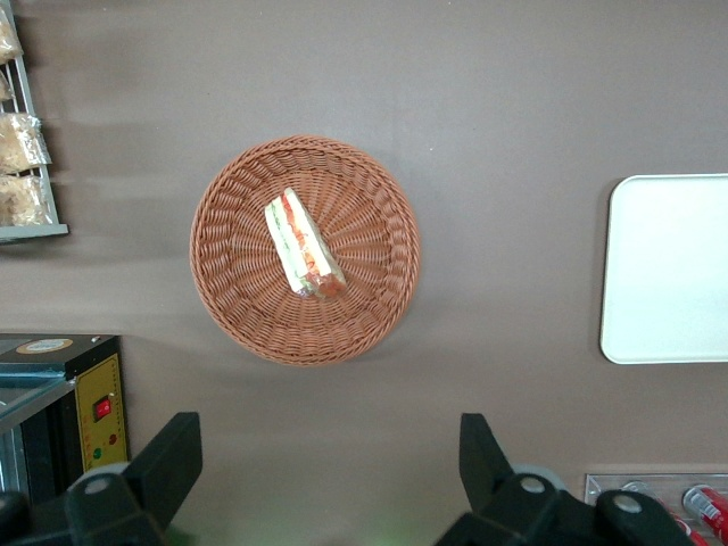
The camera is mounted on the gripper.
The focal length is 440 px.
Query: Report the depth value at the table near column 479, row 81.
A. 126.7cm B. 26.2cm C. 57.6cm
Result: C
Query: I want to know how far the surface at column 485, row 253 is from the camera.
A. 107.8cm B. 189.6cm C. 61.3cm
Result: C
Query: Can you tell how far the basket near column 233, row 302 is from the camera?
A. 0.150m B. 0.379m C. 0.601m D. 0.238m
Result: C
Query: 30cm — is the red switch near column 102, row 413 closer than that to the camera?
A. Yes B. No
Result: B
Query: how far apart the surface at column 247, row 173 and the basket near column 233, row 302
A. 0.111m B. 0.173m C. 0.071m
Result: B
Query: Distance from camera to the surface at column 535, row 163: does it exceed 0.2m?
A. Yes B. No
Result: A
